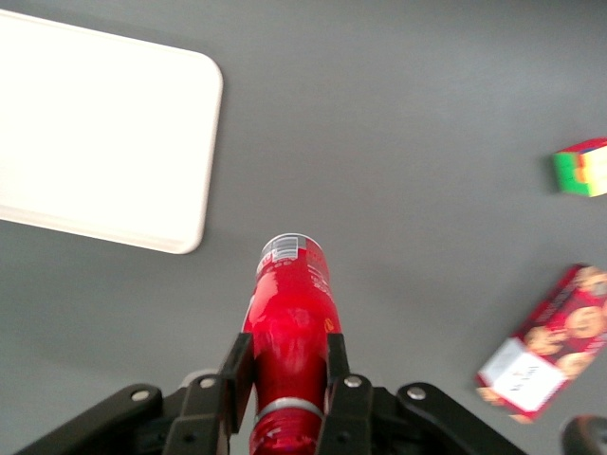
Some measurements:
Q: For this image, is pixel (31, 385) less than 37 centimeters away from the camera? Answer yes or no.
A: no
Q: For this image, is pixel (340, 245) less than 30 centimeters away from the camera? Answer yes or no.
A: no
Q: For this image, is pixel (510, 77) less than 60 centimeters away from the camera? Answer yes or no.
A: yes
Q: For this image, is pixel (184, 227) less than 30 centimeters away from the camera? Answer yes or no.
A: no
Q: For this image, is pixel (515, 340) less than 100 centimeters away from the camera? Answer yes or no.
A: yes
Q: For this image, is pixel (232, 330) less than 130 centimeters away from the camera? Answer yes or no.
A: yes
